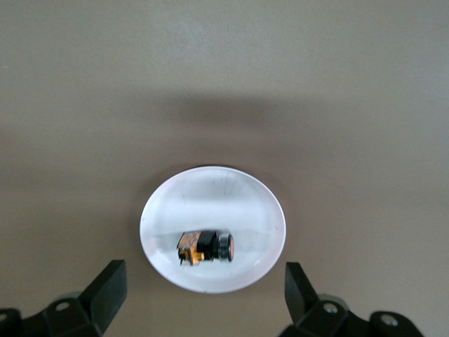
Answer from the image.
[request] Along the gripper's pointing direction, would the plate at (220,198) lie beyond a 16 in advance? True or false?
[reply] false
